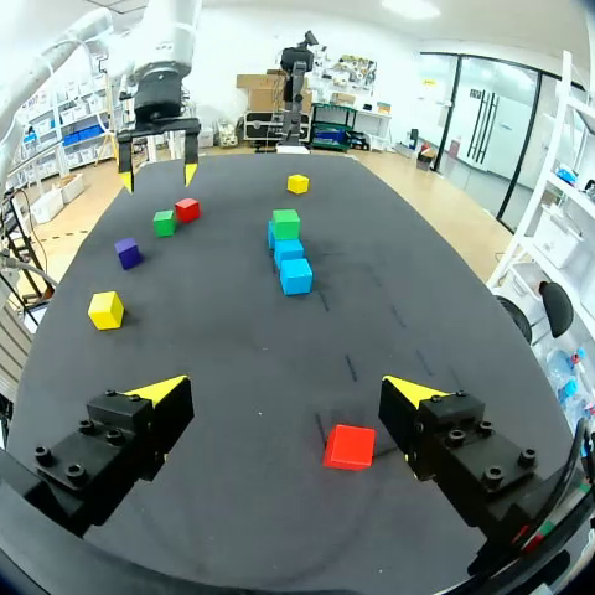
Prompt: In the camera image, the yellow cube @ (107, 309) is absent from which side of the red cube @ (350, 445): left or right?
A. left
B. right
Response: B

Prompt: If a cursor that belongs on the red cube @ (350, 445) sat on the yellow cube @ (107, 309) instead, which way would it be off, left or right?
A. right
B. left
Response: B

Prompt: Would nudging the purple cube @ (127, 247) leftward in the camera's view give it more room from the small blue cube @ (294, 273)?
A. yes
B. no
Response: A

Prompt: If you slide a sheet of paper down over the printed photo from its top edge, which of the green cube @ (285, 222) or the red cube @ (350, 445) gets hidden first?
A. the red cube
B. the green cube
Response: B

